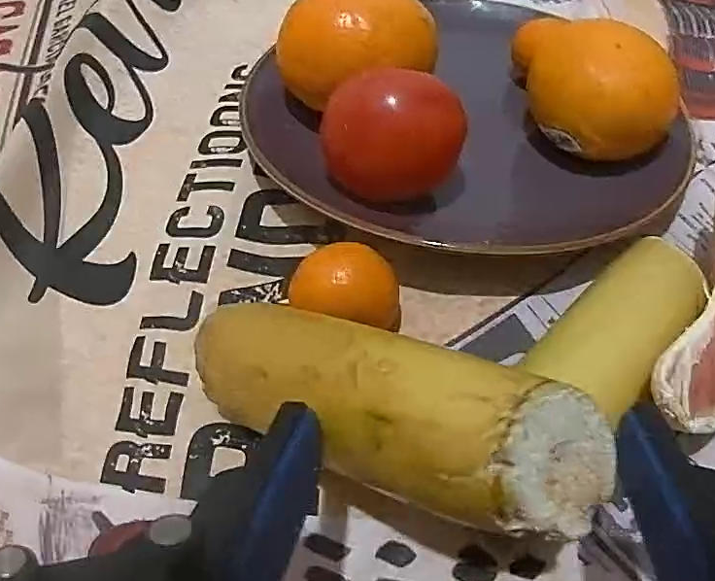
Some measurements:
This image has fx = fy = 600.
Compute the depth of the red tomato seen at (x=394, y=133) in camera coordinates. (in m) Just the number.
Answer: 0.185
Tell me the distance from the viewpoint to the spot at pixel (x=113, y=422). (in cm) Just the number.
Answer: 18.0
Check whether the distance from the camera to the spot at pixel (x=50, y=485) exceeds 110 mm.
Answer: Yes.
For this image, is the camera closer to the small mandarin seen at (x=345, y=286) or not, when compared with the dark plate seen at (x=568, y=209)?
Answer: Yes.
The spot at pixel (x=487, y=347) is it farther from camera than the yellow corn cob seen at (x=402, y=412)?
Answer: Yes.
